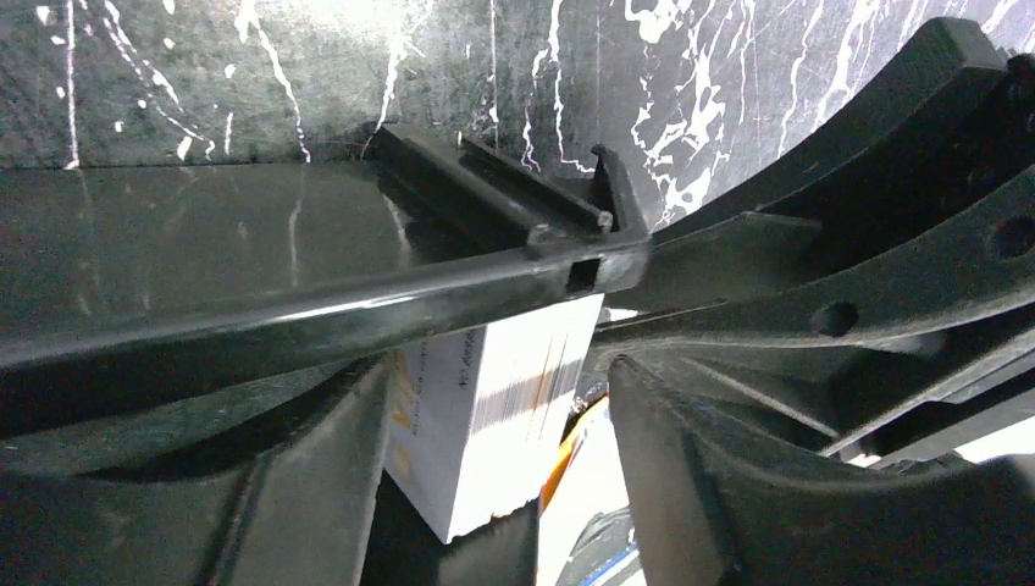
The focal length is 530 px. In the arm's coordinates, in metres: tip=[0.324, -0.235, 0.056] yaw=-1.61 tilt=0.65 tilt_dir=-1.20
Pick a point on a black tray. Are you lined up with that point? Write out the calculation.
Black tray: pixel (367, 293)
Spot straight below the gripper: (499, 360)
Error right in the image: about -0.041 m
Error up in the image: about 0.055 m
Image right, in the arm's axes = (cos(yaw), sin(yaw)) = (cos(-1.61), sin(-1.61)) = (-0.039, -0.999)
Image up, in the arm's axes = (-sin(yaw), cos(yaw)) = (0.999, -0.039)
Move = error right * image right + error up * image up = -0.041 * (-0.039, -0.999) + 0.055 * (0.999, -0.039) = (0.057, 0.039) m
Target = tip + move = (0.324, -0.235) + (0.057, 0.039) = (0.381, -0.196) m
Distance to move = sqrt(0.057^2 + 0.039^2) = 0.069 m
Lined up (within 0.02 m)? 0.069 >= 0.02, so no
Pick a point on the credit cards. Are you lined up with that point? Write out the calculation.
Credit cards: pixel (487, 426)
Spot straight below the gripper: (499, 360)
Error right in the image: about -0.015 m
Error up in the image: about -0.002 m
Image right, in the arm's axes = (cos(yaw), sin(yaw)) = (cos(-1.61), sin(-1.61)) = (-0.039, -0.999)
Image up, in the arm's axes = (-sin(yaw), cos(yaw)) = (0.999, -0.039)
Move = error right * image right + error up * image up = -0.015 * (-0.039, -0.999) + (-0.002) * (0.999, -0.039) = (-0.001, 0.015) m
Target = tip + move = (0.324, -0.235) + (-0.001, 0.015) = (0.323, -0.220) m
Distance to move = sqrt((-0.001)^2 + 0.015^2) = 0.015 m
Lined up (within 0.02 m)? 0.015 < 0.02, so yes
